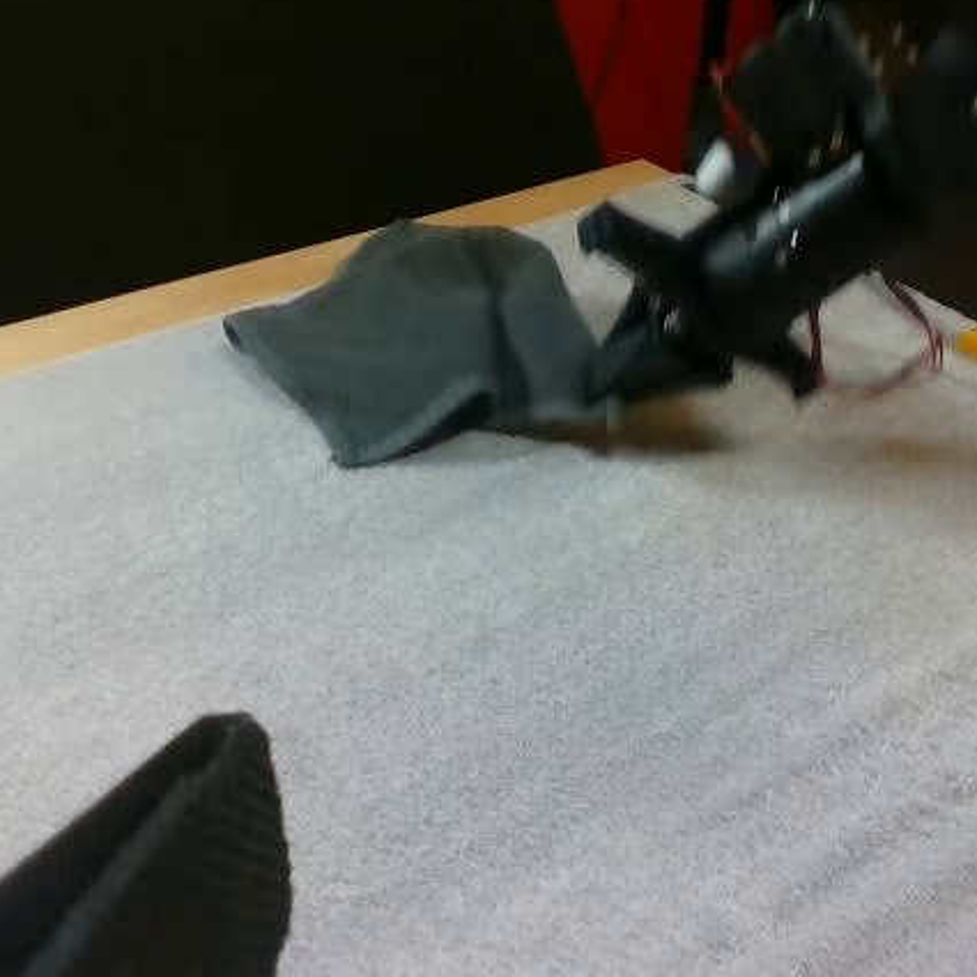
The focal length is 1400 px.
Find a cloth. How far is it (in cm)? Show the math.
Pixel: (447, 332)
Edge pixels: (261, 367), (572, 307)
Size in the image = √((572 - 261)² + (367 - 307)²) = 317 px
Physical size ≈ 16.8 cm
Depth = focal length · physical size / size in the image = 1400 · 16.8 / 317 = 74.2 cm
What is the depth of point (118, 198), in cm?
135.1
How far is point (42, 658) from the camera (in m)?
0.561
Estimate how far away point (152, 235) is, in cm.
139.4
